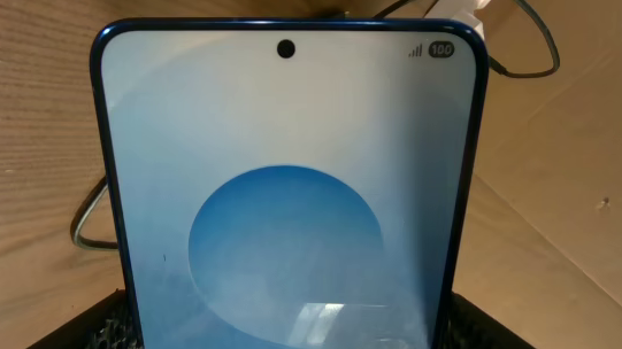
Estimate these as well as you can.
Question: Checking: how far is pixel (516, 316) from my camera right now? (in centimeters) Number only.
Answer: 77.8

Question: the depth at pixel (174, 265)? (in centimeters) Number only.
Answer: 8.0

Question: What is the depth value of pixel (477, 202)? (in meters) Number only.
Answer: 0.797

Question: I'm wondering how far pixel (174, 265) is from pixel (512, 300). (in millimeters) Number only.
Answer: 862

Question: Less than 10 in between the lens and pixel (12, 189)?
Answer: yes

